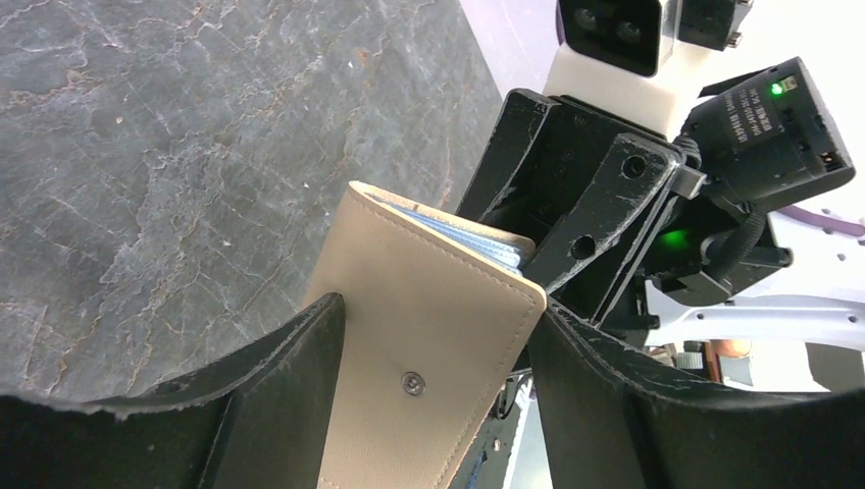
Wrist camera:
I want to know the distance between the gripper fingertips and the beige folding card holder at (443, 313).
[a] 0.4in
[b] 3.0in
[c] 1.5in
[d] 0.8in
[d]
